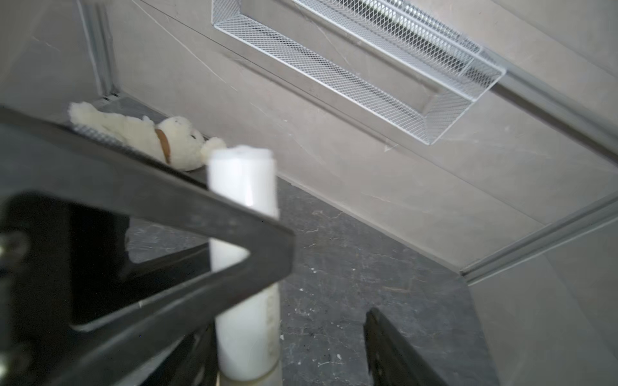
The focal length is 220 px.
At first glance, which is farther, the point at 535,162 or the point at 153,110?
the point at 153,110

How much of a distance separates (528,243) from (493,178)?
21.8cm

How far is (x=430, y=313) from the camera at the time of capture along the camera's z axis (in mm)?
519

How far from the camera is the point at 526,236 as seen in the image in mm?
567

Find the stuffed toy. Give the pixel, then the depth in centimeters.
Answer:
(133, 133), 39.5 centimeters

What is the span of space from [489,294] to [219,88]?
0.91 m

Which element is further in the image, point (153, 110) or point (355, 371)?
point (153, 110)

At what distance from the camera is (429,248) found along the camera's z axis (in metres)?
0.67

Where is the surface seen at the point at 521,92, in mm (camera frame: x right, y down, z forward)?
(404, -169, 385)

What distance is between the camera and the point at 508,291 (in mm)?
578

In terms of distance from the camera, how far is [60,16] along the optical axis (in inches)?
18.41

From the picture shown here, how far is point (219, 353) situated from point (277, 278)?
0.114ft

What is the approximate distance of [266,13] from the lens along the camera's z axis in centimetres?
43.4

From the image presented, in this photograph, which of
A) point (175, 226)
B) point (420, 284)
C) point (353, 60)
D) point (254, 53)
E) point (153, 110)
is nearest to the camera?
point (175, 226)

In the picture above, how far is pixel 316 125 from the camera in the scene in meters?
0.54

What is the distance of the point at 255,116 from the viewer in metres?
0.57

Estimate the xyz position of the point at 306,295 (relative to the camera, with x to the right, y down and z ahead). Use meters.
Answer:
(0.022, 0.191, 0.432)

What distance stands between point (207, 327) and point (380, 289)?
1.706 feet
